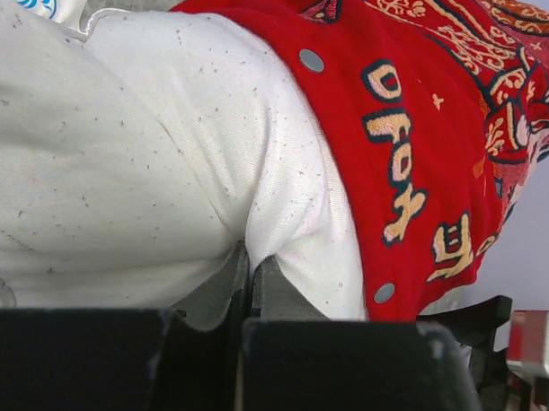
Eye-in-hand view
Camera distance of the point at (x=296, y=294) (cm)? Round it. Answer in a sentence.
The distance between the lens and the point at (x=296, y=294) is 9 centimeters.
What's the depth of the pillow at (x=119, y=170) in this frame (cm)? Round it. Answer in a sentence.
Relative to the camera, the pillow at (x=119, y=170) sits at a depth of 13 centimeters.
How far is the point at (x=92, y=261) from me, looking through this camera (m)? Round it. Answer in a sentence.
From where the picture was taken, the point at (x=92, y=261) is about 0.13 meters away.
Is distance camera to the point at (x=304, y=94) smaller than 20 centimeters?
yes
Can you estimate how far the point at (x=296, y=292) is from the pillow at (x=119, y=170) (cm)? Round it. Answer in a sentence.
The distance from the pillow at (x=119, y=170) to the point at (x=296, y=292) is 8 centimeters.
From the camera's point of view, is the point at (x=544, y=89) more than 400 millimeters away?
no
